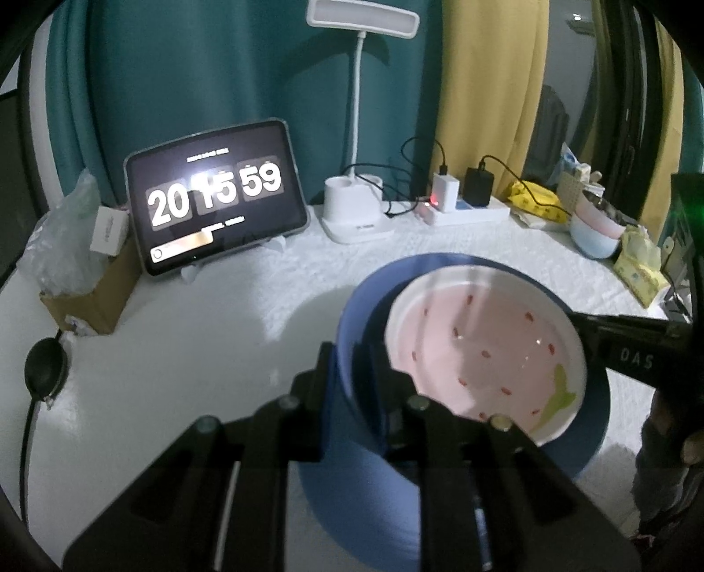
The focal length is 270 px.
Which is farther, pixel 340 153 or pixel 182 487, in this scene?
pixel 340 153

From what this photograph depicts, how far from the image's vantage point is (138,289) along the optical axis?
11.37 inches

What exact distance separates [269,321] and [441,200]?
324mm

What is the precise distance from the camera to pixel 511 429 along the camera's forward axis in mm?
61

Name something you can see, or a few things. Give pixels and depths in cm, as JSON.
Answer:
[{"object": "big blue bowl", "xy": [352, 335], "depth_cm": 12.7}, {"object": "pink spotted plate", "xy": [480, 352], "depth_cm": 16.9}]

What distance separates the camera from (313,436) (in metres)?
0.069

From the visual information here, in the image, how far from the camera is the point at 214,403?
0.624 ft

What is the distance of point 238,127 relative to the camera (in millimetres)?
315

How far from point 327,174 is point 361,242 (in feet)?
0.435

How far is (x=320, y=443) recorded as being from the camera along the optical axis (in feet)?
0.222

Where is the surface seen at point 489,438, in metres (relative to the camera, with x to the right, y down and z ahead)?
(0.039, 0.043, 0.059)

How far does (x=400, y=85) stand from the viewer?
1.156 feet

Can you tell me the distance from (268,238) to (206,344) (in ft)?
0.587

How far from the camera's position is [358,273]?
1.085ft

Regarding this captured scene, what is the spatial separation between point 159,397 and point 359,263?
279mm

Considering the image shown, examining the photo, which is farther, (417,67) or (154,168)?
(417,67)

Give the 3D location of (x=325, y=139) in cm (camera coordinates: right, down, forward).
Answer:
(-3.8, -22.5, 37.6)

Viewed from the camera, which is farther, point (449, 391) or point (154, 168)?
point (154, 168)
